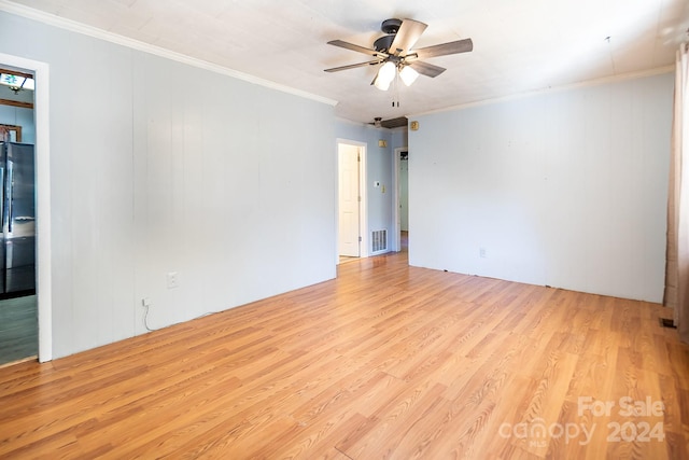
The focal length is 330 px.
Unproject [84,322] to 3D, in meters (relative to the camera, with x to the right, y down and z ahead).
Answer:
(-2.02, 0.72, 2.55)

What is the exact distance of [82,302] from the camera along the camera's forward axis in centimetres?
253

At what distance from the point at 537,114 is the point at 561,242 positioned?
1.66 m

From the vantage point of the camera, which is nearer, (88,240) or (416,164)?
(88,240)

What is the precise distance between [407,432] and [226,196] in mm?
2701

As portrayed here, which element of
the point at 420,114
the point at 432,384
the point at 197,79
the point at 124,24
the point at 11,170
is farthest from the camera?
the point at 420,114

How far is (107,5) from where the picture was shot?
2225 millimetres

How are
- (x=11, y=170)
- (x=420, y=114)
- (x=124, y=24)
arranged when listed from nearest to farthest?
(x=124, y=24) → (x=11, y=170) → (x=420, y=114)

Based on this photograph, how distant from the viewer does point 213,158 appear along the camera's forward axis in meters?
3.28

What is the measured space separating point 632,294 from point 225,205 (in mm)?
4577

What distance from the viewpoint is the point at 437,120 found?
16.9 feet

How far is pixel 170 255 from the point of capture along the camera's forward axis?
9.87ft

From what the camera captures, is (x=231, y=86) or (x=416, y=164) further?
(x=416, y=164)

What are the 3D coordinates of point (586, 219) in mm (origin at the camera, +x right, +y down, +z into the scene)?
(2893, -129, 3930)

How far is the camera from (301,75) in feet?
11.7

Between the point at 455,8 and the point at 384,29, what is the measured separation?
50 centimetres

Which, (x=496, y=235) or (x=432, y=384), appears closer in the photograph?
(x=432, y=384)

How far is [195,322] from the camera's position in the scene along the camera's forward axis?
3.11 metres

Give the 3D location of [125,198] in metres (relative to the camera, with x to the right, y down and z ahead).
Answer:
(-1.82, -0.26, 2.73)

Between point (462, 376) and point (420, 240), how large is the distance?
3.43 meters

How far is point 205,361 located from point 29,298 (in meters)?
3.23

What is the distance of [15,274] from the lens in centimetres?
410

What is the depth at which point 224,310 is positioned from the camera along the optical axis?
3.41m
